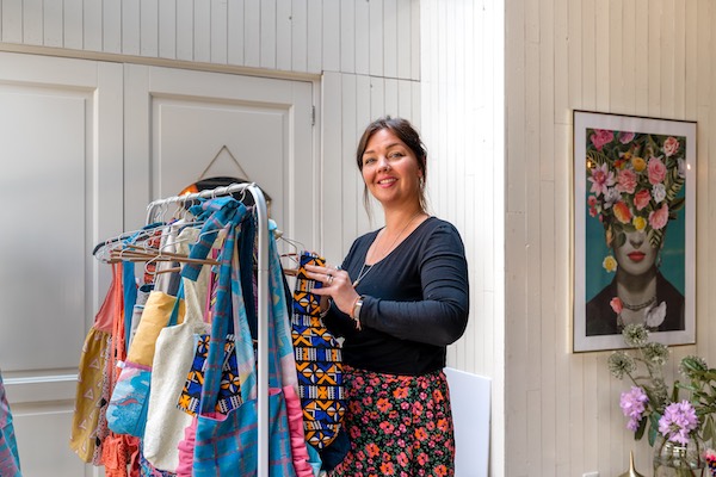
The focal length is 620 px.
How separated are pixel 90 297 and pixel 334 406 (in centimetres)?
136

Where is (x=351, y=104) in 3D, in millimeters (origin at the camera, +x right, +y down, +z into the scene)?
(-28, -568, 2637)

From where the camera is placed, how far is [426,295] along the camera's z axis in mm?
1332

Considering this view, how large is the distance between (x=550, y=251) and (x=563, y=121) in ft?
1.69

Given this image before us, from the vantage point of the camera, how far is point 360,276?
1538 millimetres

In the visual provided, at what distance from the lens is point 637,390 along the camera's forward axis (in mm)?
2418

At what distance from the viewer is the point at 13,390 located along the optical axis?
2.15 metres

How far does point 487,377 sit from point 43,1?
2.10 m

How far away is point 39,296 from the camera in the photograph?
219 centimetres

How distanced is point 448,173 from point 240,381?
1631mm

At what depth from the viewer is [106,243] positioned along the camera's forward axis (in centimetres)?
163

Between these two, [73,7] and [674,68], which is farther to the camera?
[674,68]

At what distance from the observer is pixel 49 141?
2219 mm

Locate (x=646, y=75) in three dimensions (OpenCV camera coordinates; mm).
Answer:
(1198, -677, 2592)

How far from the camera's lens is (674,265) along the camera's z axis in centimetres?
260

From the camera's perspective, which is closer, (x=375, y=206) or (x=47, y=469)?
(x=47, y=469)

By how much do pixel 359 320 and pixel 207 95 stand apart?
1449 millimetres

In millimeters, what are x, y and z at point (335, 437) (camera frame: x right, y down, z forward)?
(-46, 414, 1300)

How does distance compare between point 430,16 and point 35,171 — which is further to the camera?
point 430,16

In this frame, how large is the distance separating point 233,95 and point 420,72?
849mm

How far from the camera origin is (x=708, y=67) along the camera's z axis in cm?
273
